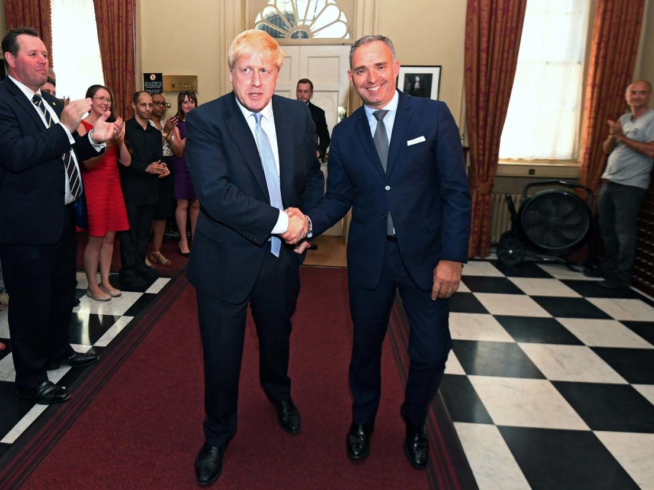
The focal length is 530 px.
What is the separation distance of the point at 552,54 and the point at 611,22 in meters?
0.62

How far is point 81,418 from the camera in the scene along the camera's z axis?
7.80 feet

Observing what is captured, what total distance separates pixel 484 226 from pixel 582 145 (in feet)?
4.48

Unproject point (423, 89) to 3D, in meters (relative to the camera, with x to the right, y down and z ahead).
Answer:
(1.05, -1.68, 5.67)

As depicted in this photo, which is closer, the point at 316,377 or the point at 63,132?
the point at 63,132

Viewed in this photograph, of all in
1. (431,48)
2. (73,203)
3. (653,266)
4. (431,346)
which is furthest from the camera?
(431,48)

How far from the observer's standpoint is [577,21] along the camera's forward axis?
5509mm

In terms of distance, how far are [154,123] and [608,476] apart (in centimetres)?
403

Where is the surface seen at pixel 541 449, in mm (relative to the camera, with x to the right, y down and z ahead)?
(932, 891, 2271)

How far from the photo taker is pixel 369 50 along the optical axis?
1.79 metres

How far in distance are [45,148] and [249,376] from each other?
4.85ft

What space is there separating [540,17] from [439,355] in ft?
16.1

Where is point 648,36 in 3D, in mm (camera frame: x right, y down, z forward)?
(3205, -2078, 5176)

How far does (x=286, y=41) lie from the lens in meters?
5.98

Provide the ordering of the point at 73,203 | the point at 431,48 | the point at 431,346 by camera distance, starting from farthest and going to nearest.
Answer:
1. the point at 431,48
2. the point at 73,203
3. the point at 431,346

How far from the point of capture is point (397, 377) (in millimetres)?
2871

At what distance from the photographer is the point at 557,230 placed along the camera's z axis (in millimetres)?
4939

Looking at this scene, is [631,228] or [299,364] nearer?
[299,364]

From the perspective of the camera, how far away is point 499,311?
3984 mm

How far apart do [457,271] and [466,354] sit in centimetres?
150

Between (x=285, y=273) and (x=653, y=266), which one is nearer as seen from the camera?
(x=285, y=273)

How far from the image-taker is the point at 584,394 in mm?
2770

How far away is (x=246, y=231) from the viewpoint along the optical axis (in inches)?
70.7
